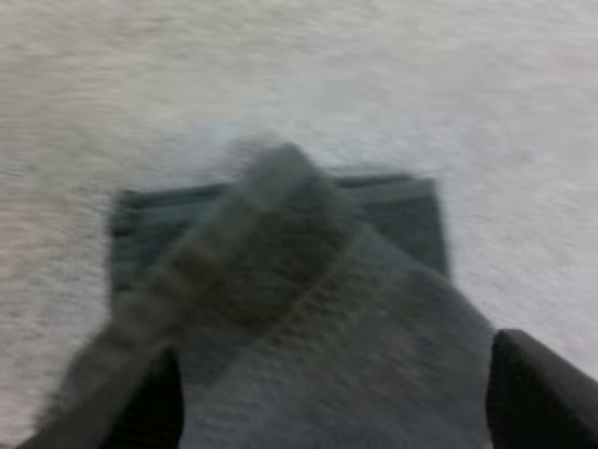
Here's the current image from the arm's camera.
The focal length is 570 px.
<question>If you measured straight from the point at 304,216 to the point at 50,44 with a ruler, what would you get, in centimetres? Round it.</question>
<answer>15 cm.</answer>
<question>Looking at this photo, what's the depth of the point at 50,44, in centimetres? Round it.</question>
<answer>26 cm.</answer>
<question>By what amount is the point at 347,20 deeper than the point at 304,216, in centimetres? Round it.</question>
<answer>5 cm.</answer>
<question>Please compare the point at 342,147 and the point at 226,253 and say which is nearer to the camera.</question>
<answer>The point at 226,253.</answer>
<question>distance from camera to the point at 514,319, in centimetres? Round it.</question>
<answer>26 cm.</answer>
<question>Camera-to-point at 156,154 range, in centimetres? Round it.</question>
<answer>26 cm.</answer>
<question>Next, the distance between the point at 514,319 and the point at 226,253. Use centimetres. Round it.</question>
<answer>13 cm.</answer>
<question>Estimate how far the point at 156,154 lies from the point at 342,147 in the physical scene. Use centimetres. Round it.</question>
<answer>8 cm.</answer>
